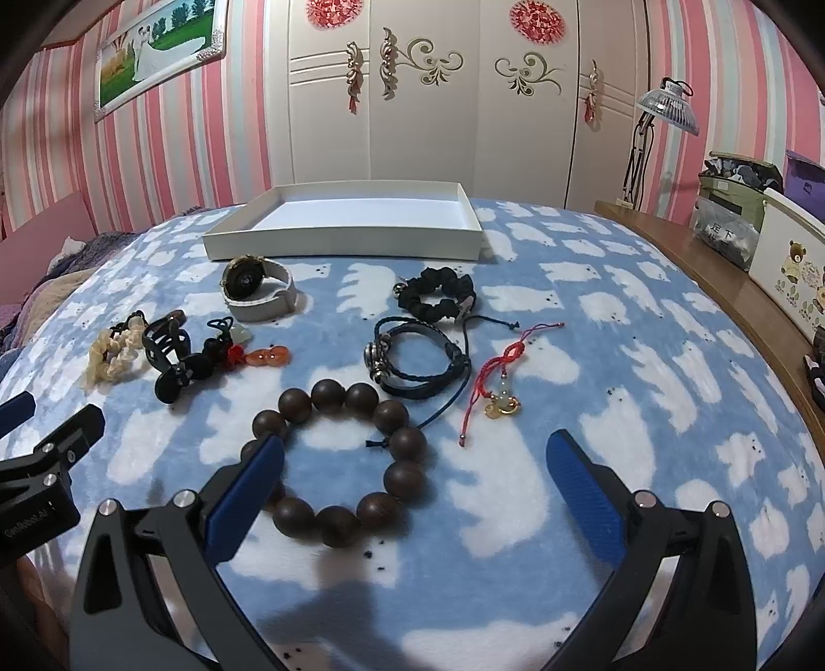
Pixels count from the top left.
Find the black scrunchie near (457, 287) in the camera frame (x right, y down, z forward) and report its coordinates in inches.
1.4, -1.6, 10.1

